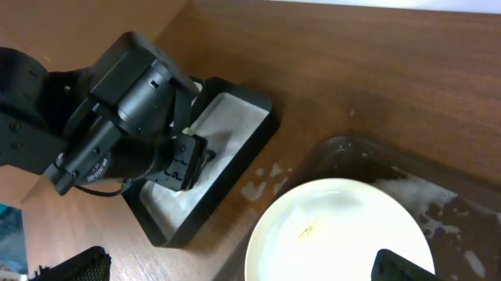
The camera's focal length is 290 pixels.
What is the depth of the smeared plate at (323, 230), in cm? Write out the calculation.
True span: about 18.2 cm
Opposite edges: (248, 248), (428, 246)
Span in pixels = sqrt((428 - 248)^2 + (248 - 246)^2) = 180 px
Depth = focal length * true span / span in pixels = 290 * 18.2 / 180 = 29.3 cm
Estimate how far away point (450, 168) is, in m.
0.290
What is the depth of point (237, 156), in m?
0.412
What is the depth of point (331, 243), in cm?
31.2
